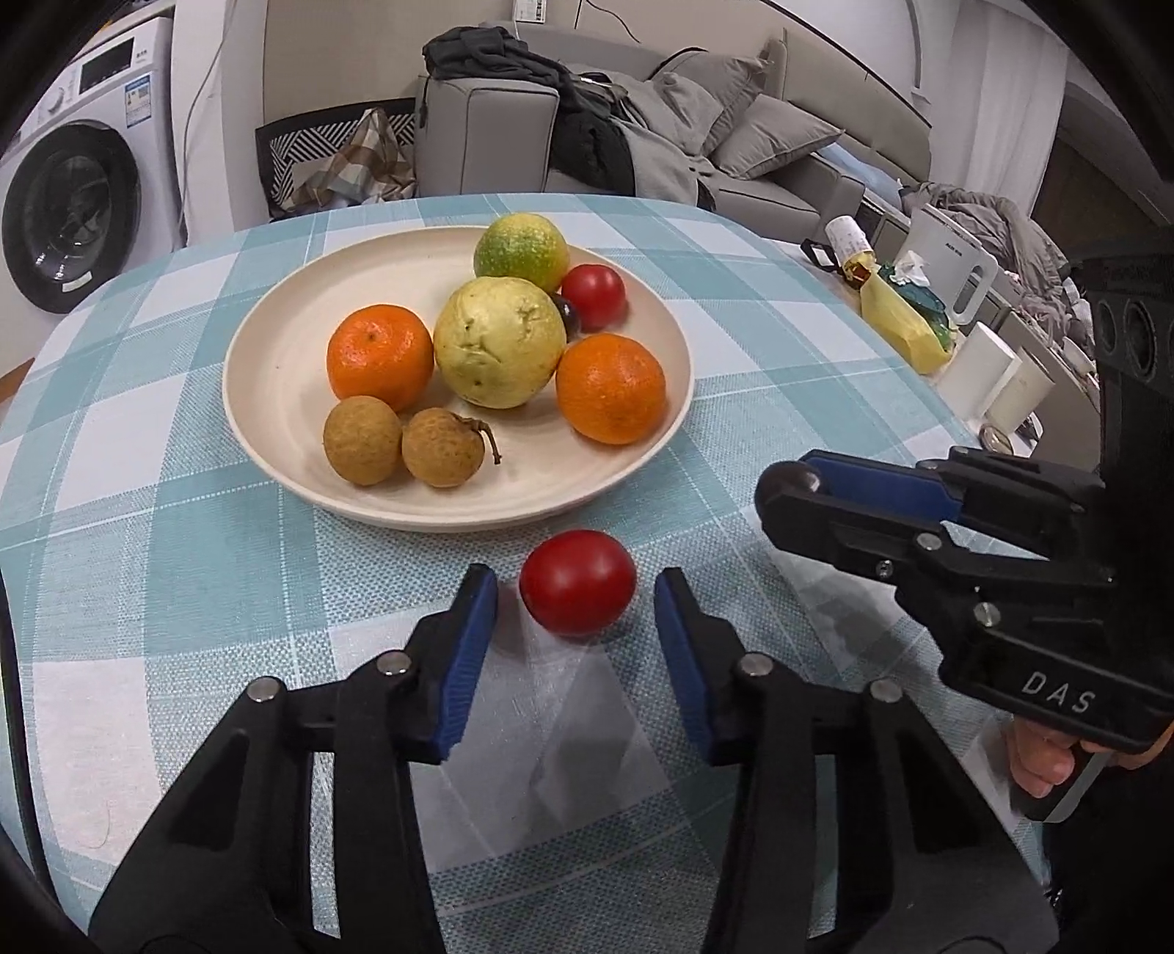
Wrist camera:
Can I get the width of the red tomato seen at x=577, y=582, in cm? It's about 3.0 cm across.
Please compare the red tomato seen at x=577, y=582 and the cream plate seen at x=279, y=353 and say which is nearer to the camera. Pretty sure it's the red tomato.
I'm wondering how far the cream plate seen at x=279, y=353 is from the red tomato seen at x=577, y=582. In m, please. approx 0.166 m
